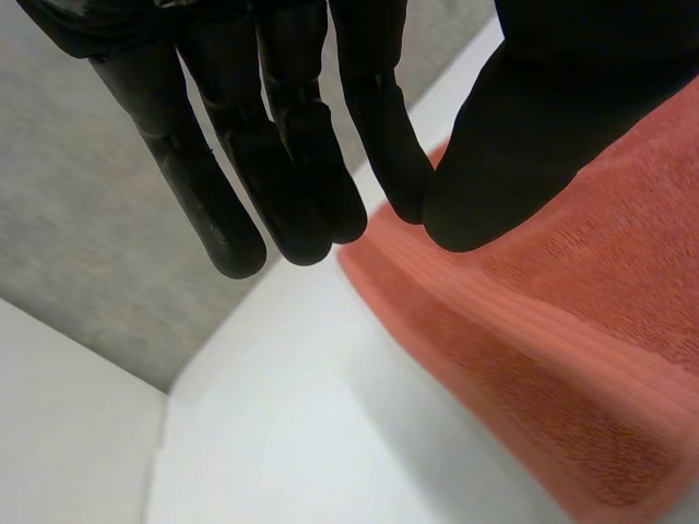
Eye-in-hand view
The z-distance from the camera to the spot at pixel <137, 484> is 18.3 inches.
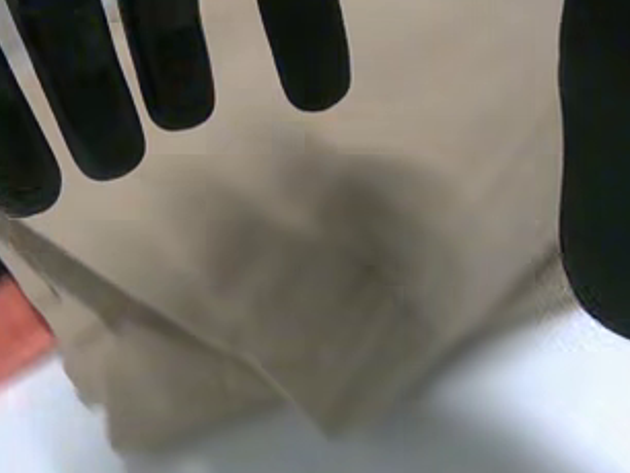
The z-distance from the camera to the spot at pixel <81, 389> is 9.4 inches.
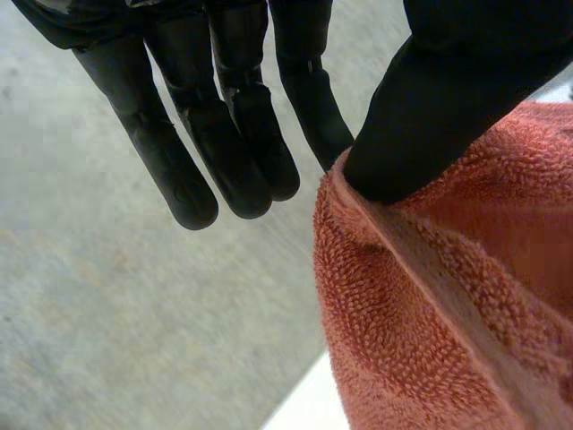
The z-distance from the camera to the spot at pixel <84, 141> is 25.9 inches.
